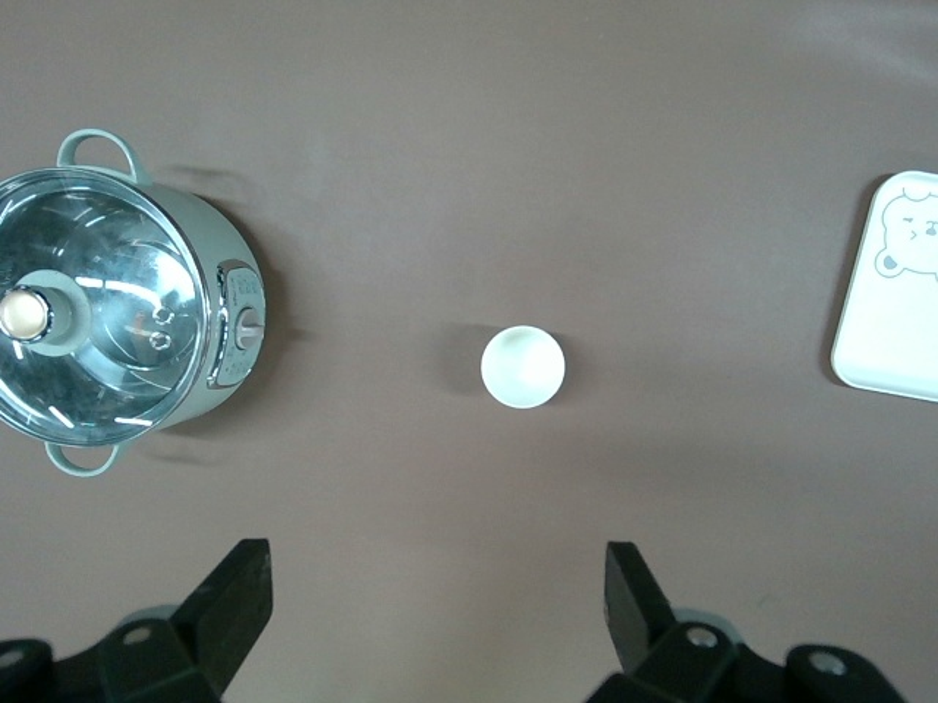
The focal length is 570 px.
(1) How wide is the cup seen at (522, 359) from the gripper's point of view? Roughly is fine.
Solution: 8 centimeters
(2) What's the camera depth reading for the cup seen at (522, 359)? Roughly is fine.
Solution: 55 centimeters
